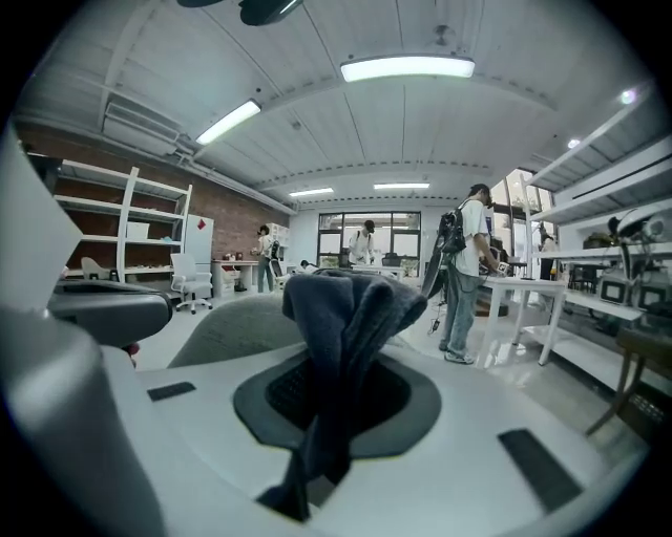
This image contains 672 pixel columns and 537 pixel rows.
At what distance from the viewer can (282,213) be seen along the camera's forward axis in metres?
5.215

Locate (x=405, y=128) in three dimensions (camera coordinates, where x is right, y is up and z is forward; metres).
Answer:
(0.987, 2.069, 1.857)

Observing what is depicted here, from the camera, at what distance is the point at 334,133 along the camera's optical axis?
2.127 meters

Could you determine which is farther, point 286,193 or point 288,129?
point 286,193

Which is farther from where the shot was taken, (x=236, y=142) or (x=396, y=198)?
(x=396, y=198)

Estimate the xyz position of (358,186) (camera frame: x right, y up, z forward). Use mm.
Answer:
(483, 2128, 4014)

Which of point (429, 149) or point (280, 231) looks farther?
point (280, 231)

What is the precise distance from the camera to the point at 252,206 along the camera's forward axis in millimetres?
3978

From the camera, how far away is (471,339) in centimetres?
155.2

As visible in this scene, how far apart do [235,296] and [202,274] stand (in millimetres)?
946

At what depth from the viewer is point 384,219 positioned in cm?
479.3

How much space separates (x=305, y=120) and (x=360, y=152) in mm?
1194

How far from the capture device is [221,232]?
10.370ft

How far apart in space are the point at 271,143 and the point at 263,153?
39.5 cm

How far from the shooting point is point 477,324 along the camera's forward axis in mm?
1953

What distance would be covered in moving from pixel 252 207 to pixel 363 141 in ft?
11.087

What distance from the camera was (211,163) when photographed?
2526mm

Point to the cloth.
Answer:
(342, 346)
